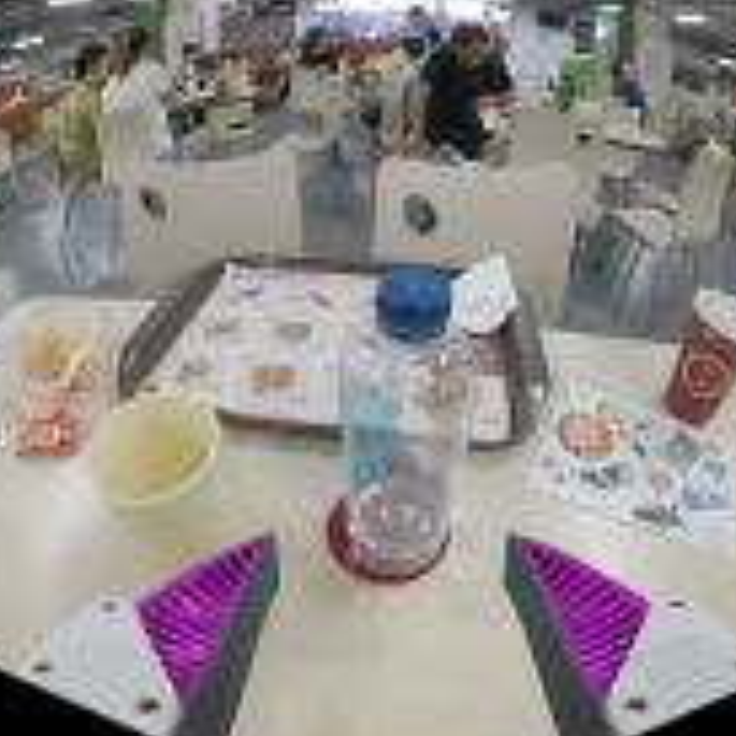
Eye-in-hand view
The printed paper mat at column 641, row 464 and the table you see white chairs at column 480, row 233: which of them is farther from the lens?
The table you see white chairs is deeper.
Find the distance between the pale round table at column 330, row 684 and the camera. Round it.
Around 24 cm.
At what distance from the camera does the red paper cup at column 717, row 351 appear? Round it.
Looks like 34 cm.
